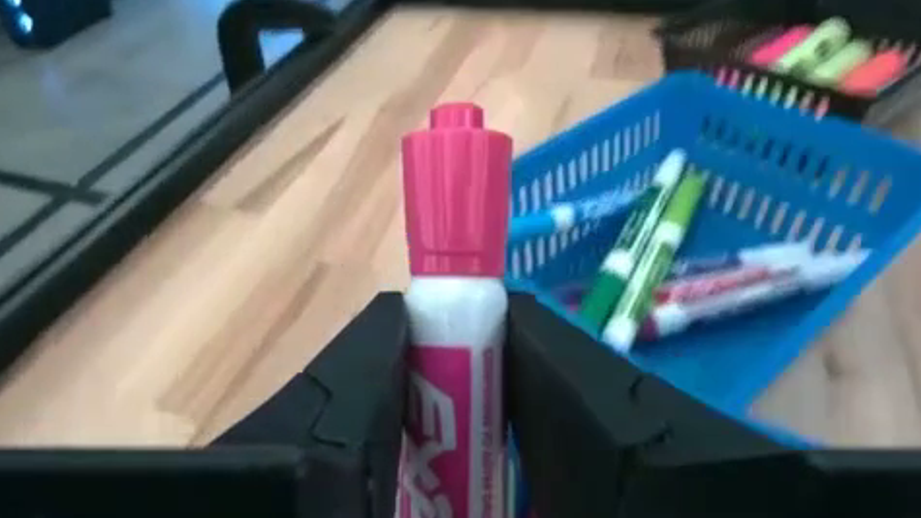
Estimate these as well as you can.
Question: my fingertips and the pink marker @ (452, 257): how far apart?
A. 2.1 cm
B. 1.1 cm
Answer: A

